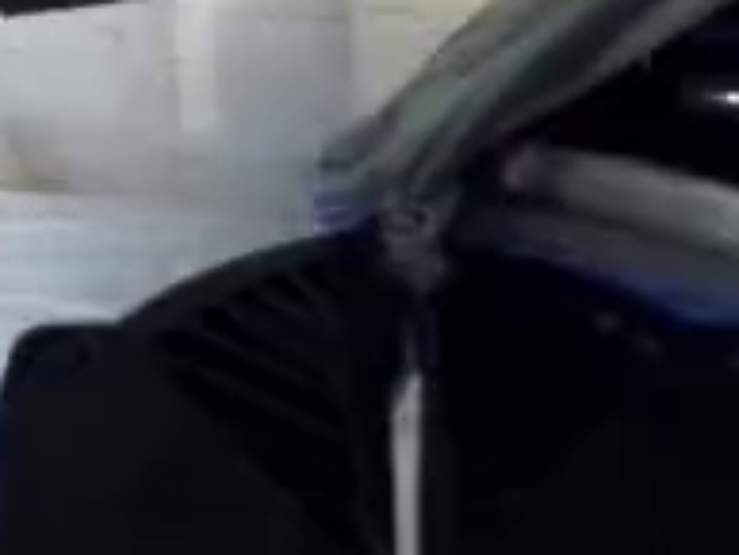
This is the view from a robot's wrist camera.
### If I'm looking through this camera, how far away is pixel (537, 174)?
A: 8 inches B: 16 inches C: 34 inches
A

### Does pixel (434, 13) or pixel (9, 254) sit farther from the camera?
A: pixel (434, 13) B: pixel (9, 254)
B

### What depth would a depth sensor at the camera report for pixel (484, 93)?
A: 5 inches B: 8 inches
B

